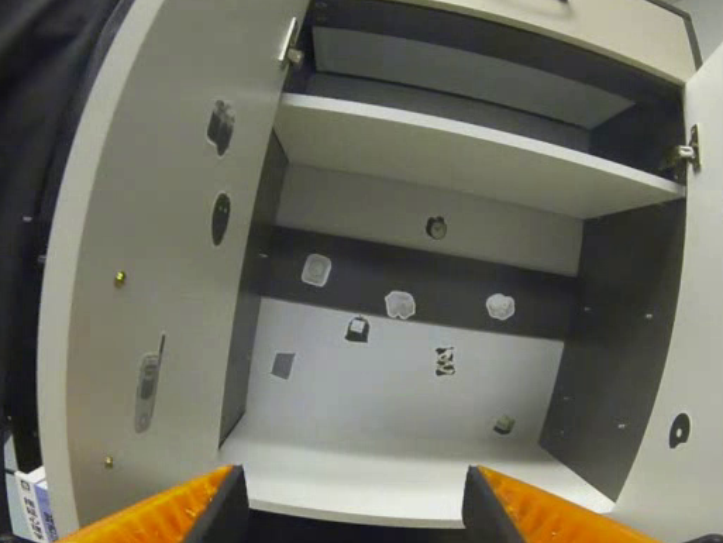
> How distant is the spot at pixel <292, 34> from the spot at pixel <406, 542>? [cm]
approx. 75.2 centimetres
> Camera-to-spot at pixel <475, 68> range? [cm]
approx. 54.9 centimetres
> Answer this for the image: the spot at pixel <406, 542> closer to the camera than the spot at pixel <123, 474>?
no
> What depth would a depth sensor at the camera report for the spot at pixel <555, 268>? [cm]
approx. 67.3 centimetres
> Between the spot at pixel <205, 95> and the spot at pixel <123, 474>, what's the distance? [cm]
approx. 23.0 centimetres
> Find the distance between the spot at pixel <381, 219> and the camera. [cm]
approx. 67.4 centimetres
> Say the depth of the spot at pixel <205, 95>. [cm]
approx. 22.2 centimetres
